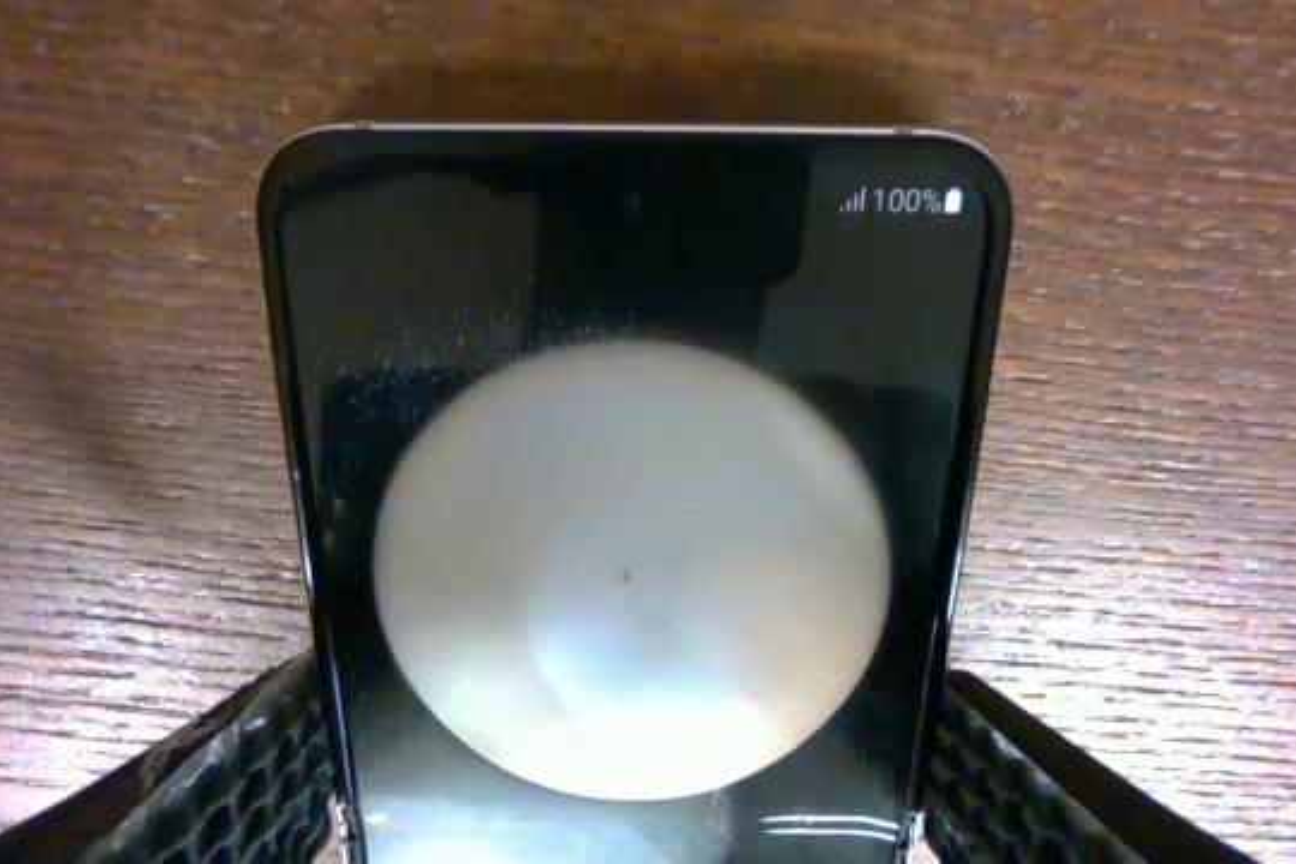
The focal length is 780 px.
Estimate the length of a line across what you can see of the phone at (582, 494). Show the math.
Actual span ≈ 6.7 cm
Endpoints: (296, 494), (968, 494)
Span in pixels = 968 - 296 = 672 px
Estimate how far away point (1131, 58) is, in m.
0.08
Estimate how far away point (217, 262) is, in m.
0.08
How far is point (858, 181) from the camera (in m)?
0.07
